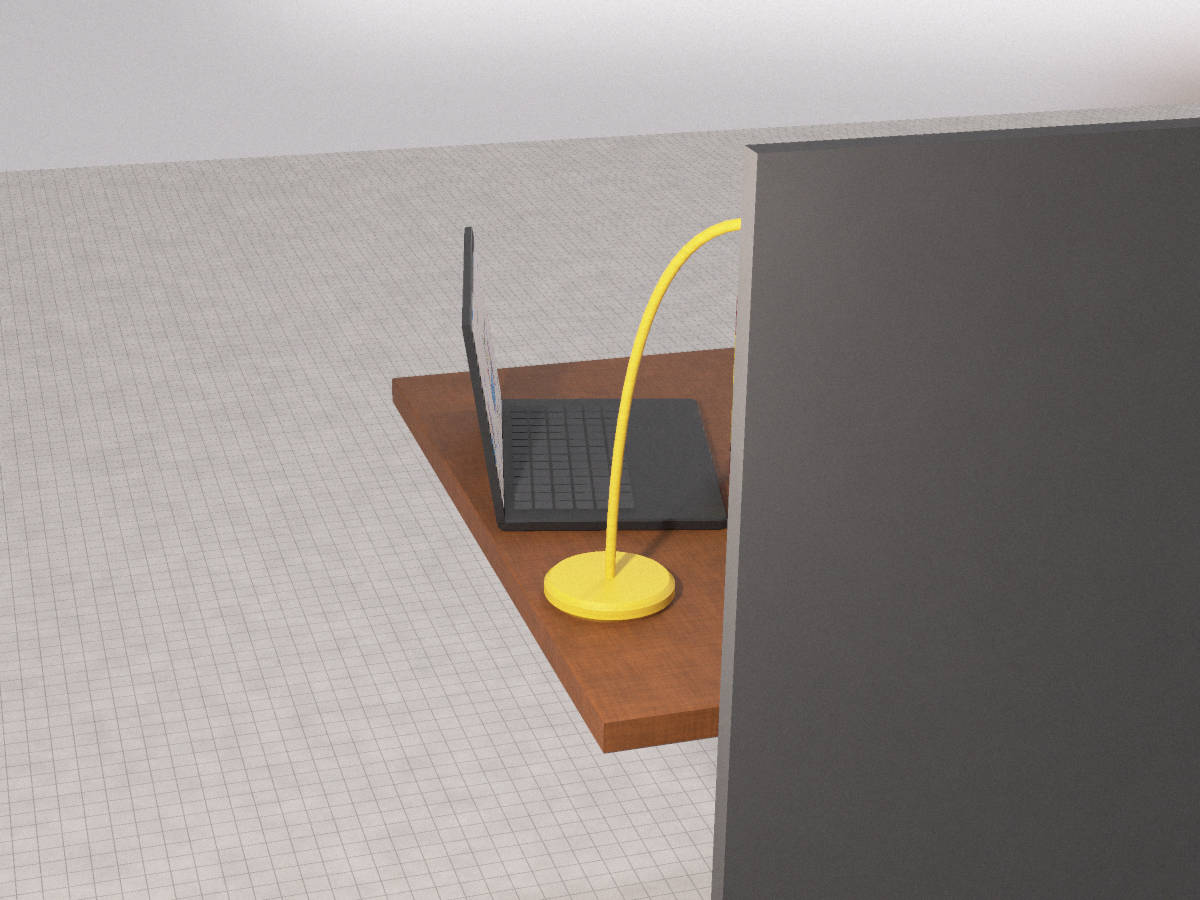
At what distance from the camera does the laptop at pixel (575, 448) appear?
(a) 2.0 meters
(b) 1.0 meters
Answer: a
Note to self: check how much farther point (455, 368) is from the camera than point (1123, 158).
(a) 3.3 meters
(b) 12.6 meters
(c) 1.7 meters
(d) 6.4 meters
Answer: a
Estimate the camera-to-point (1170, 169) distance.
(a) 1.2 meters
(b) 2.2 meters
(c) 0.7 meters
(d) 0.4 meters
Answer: a
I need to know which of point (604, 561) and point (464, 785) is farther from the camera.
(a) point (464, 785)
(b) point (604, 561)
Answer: a
